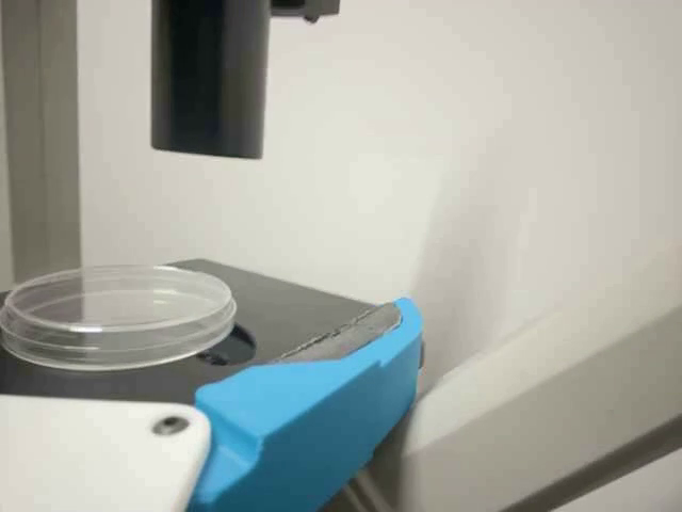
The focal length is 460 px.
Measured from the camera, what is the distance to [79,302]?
0.748ft

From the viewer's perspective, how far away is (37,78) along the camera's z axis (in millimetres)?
244

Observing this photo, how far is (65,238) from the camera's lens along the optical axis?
0.270 meters

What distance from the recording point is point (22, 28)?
0.234 m

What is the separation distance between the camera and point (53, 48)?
9.69 inches
